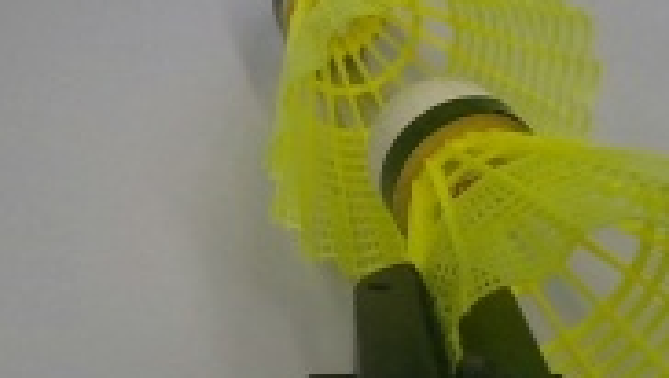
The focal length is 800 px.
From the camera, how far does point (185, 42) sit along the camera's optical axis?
7.78 inches

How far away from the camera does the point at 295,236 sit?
166mm

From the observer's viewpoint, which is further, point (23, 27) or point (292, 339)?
point (23, 27)

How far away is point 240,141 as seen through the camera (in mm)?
182

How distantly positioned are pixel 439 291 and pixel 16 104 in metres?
0.126

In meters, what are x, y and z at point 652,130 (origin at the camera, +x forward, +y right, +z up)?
(0.187, 0.074, 0.013)

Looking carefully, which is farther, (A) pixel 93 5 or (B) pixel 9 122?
(A) pixel 93 5

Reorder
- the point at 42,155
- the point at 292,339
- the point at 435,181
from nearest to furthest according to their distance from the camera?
the point at 435,181
the point at 292,339
the point at 42,155

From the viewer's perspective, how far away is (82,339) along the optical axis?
153mm

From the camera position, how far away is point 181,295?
0.159m

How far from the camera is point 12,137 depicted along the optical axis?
7.08 inches

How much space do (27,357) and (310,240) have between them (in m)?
0.059

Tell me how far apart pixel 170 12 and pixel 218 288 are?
0.256 feet

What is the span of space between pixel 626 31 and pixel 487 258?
0.439 feet

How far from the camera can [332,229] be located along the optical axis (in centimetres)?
16.1

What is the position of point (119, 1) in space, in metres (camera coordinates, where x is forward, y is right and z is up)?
(0.205, -0.053, 0.045)

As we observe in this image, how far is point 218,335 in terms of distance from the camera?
0.154 metres
